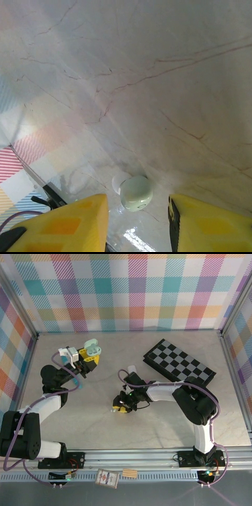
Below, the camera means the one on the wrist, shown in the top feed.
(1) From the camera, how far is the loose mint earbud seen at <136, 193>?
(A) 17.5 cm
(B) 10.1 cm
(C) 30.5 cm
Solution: (B)
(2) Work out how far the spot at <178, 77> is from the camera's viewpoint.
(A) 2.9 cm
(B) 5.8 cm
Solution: (B)
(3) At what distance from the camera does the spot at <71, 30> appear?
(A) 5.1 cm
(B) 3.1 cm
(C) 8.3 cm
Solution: (C)
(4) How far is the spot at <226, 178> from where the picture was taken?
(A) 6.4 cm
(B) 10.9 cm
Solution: (A)
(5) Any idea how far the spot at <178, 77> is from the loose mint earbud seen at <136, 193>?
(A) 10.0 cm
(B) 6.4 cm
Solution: (B)
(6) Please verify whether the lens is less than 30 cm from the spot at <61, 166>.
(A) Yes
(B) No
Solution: (A)
